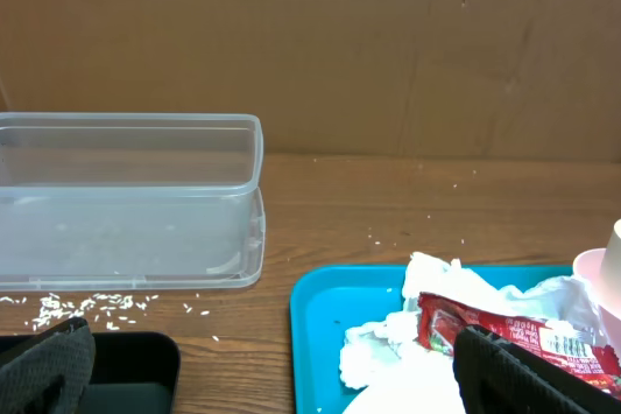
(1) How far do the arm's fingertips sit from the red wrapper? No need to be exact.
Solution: ~0.28 m.
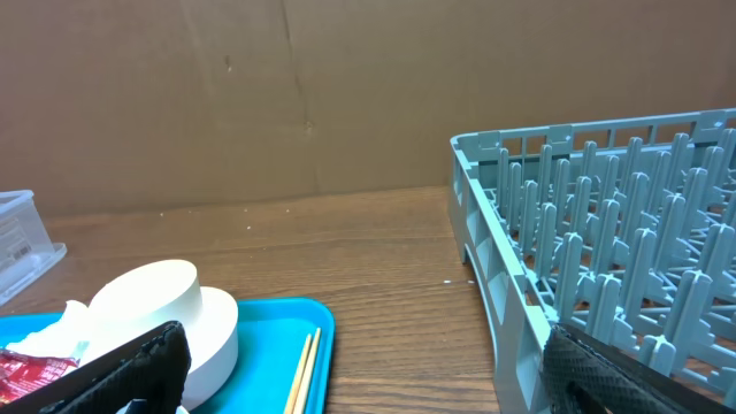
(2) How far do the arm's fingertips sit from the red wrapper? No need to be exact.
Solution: ~0.38 m.
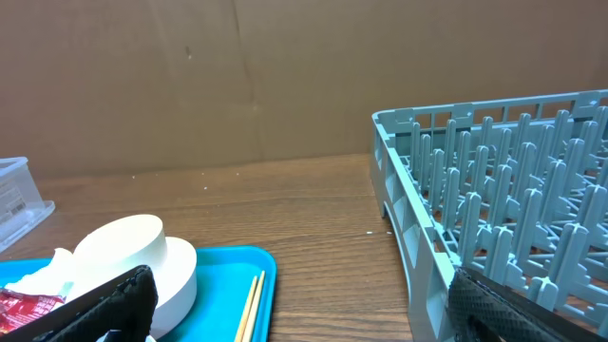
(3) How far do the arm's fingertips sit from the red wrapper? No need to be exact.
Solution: ~0.38 m.
